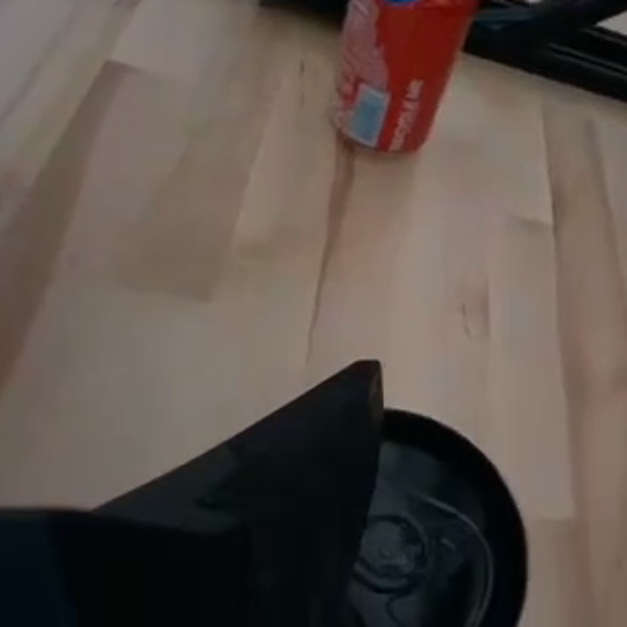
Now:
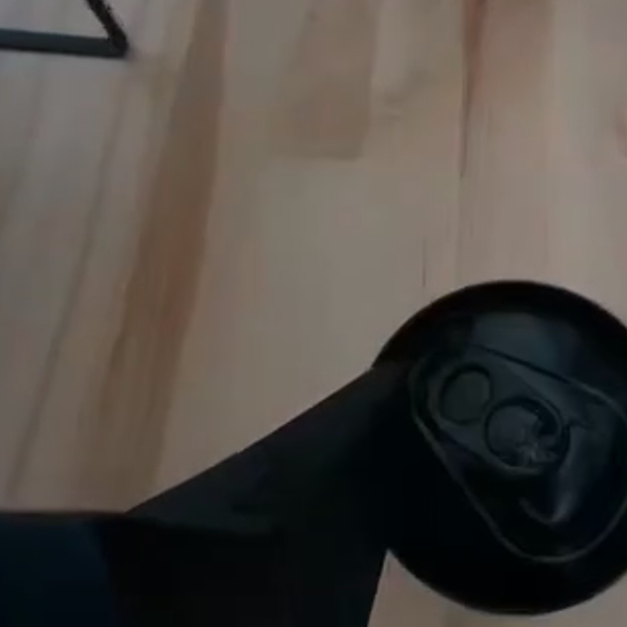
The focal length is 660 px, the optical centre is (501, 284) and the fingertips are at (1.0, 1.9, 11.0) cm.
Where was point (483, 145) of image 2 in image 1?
[336, 305]
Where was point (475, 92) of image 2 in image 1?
[332, 257]
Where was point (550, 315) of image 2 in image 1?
[414, 446]
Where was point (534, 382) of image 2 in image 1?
[411, 494]
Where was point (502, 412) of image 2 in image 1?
[376, 526]
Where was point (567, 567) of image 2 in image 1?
out of view
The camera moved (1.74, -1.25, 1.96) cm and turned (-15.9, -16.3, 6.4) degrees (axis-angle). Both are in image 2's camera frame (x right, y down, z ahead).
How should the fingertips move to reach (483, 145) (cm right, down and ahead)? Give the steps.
Same point in image 1: (336, 305)
Lens distortion: small
Corrected for the turn = (336, 305) rotated by (15.9, 16.3, -6.4) degrees = (519, 128)
Disparity in x = 519 - 483 = 36 px
Pixels from centre = 519 - 501 = 18 px
Depth = (focal length * move right - pixels from centre * move ahead) / disparity = (660 * 1.74 - 18 * 1.96) / 36 = (1148.4 - 35.28) / 36 = 1113.12 / 36 = 30.9 cm
Right of the camera = (x - centre x) * depth / focal length = (483 - 501) * 30.9 / 660 = -0.8 cm
Down from the camera = (y - centre y) * depth / focal length = (145 - 284) * 30.9 / 660 = -6.5 cm
From the fingertips = (right, down, depth) - fingertips = (-0.8, -6.5, 30.9) - (1.0, 1.9, 11.0) = (-1.8, -8.4, 19.9) cm
If I closed now, would that point be between the fingertips? no
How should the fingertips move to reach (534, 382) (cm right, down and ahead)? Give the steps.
Same point in image 1: (411, 494)
Lens distortion: small
Corrected for the turn = (411, 494) rotated by (15.9, 16.3, -6.4) degrees = (614, 302)
Disparity in x = 614 - 534 = 80 px
Pixels from centre = 614 - 501 = 113 px
Depth = (focal length * move right - pixels from centre * move ahead) / disparity = (660 * 1.74 - 113 * 1.96) / 80 = (1148.4 - 221.48) / 80 = 926.92 / 80 = 11.6 cm
Right of the camera = (x - centre x) * depth / focal length = (534 - 501) * 11.6 / 660 = 0.6 cm
Down from the camera = (y - centre y) * depth / focal length = (382 - 284) * 11.6 / 660 = 1.7 cm
From the fingertips = (right, down, depth) - fingertips = (0.6, 1.7, 11.6) - (1.0, 1.9, 11.0) = (-0.4, -0.2, 0.6) cm
If I closed now, would that point be between the fingertips? maybe
